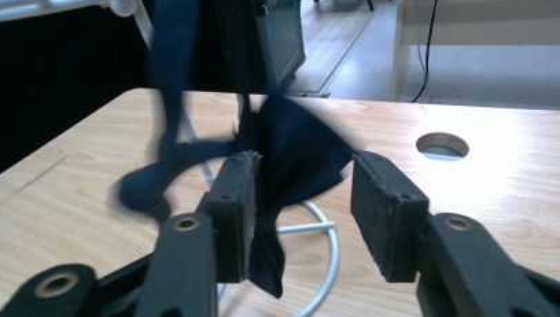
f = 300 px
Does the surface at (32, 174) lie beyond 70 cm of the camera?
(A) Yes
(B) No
B

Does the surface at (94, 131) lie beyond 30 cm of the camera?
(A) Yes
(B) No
A

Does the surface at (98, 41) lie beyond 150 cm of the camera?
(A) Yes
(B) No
B

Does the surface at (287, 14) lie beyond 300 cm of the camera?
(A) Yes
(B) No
B

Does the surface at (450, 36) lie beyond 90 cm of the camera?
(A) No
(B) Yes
B

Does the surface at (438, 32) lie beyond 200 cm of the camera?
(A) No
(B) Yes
A

